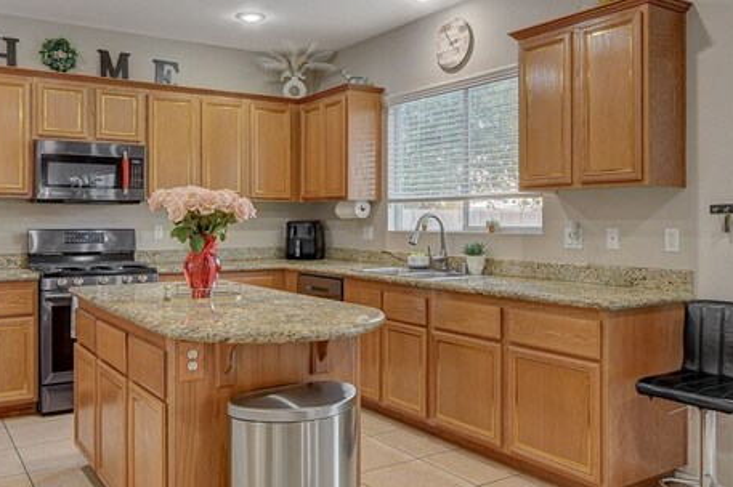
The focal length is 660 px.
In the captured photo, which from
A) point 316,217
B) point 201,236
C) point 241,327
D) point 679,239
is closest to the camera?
point 241,327

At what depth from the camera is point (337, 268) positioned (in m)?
4.75

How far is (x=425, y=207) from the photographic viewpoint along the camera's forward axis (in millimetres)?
4964

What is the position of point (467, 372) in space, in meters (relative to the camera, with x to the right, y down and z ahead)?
(0.54, 0.69, 3.63)

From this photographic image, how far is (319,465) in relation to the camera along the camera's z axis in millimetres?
2128

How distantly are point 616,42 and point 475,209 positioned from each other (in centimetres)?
158

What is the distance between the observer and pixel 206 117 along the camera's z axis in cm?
525

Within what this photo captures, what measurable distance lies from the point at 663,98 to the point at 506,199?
1276mm

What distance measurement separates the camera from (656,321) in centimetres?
313

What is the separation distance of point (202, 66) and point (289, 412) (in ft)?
13.8

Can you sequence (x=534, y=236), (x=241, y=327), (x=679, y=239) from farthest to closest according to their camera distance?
(x=534, y=236), (x=679, y=239), (x=241, y=327)

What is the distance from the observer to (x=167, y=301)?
8.96ft

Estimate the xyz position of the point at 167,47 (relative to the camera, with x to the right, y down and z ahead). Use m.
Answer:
(-1.66, -1.64, 5.39)

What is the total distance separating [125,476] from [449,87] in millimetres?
3226

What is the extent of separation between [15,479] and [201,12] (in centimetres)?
323

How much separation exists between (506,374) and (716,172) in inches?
54.8

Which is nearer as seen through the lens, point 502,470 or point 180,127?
point 502,470

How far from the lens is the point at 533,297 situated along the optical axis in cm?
321

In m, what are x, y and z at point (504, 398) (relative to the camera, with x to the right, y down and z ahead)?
(0.70, 0.78, 3.43)

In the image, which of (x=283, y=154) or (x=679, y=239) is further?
(x=283, y=154)

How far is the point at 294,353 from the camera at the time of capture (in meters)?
2.46

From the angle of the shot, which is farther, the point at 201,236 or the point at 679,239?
the point at 679,239

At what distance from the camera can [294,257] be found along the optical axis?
579 cm
